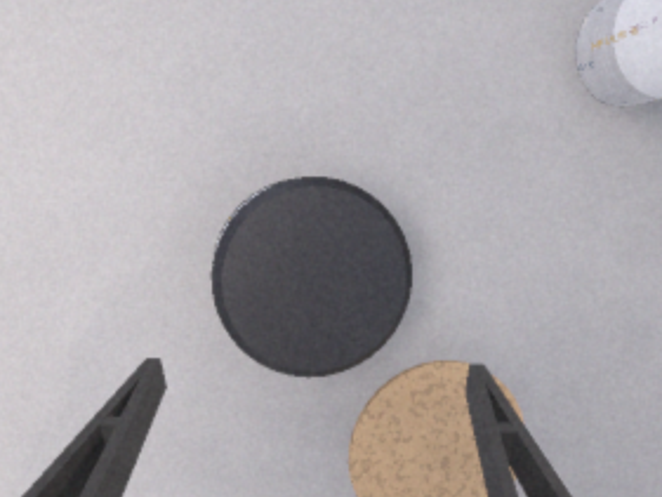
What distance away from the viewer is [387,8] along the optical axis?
26.2 cm

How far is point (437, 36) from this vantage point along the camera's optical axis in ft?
0.88

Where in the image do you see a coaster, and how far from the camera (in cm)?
[420, 453], 28.2 cm

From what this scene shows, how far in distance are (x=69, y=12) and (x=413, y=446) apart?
0.815ft

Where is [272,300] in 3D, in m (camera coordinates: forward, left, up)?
(0.229, 0.024, -0.021)

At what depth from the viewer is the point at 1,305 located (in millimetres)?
243

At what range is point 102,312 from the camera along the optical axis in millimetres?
251

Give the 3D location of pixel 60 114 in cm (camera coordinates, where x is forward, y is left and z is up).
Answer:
(24.1, 11.1, 5.4)

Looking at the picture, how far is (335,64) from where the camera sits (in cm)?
26.0

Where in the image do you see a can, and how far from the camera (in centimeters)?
(312, 276), 23.1 centimeters

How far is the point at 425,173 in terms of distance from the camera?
10.73 inches

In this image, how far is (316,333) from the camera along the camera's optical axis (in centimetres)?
23.4

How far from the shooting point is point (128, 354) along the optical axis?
10.01 inches
